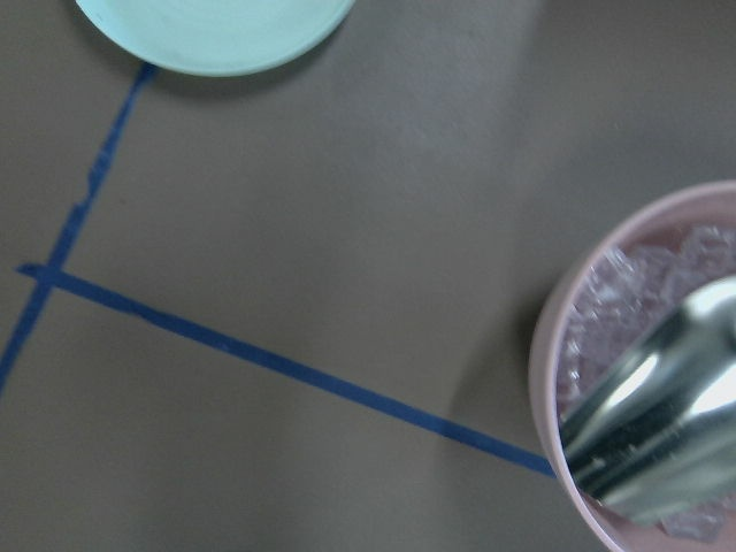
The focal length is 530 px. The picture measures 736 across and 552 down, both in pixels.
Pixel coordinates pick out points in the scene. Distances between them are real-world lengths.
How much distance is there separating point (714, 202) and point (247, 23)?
11.19 inches

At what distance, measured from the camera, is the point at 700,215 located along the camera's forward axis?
28.2cm

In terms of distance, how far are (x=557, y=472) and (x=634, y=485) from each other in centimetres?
6.3

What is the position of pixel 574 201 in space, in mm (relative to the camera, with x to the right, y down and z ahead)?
(134, -47, 347)

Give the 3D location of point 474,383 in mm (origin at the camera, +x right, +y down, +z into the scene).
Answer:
(66, 69, 336)

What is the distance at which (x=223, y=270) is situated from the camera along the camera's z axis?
32.5 centimetres

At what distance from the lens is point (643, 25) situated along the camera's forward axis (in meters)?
0.359

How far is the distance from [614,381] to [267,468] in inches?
8.00

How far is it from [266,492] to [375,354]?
0.347ft

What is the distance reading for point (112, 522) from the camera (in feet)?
1.023

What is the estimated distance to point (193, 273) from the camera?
0.324m

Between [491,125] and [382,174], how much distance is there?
7.9 cm

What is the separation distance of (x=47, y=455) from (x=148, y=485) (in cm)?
6.1

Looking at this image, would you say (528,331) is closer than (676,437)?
No

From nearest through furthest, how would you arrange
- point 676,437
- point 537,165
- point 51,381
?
point 676,437
point 51,381
point 537,165

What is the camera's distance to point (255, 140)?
33.1 centimetres

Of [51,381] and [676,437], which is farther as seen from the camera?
[51,381]

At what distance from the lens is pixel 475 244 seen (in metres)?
0.340

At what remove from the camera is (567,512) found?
1.104 feet

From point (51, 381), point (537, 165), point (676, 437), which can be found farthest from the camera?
point (537, 165)

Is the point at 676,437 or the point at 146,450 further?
the point at 146,450

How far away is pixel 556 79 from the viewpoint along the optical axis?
351mm

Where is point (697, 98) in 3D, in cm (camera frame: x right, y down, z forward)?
(22.3, -11.9, 35.9)
